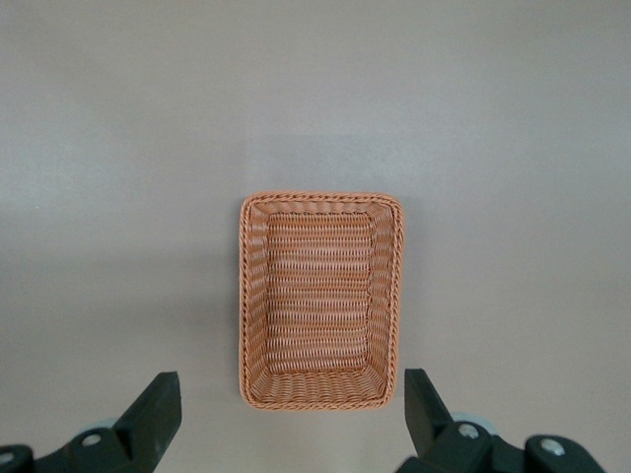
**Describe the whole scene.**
A rectangular, woven basket with rounded corners lies on a smooth, light grey surface, seen from above. It is empty, and nothing else is on the surface around it. Two dark gripper fingers with visible screws reach in from the bottom left and bottom right.

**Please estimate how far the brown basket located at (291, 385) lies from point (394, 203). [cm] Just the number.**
34.0

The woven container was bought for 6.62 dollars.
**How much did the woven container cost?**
6.62 dollars

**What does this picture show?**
An empty brown woven basket sits on a plain grey surface, with two black gripper fingers at the bottom of the view.

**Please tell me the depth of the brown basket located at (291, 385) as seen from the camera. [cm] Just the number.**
62.7

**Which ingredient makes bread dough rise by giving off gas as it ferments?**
Yeast

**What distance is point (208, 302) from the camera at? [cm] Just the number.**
63.2

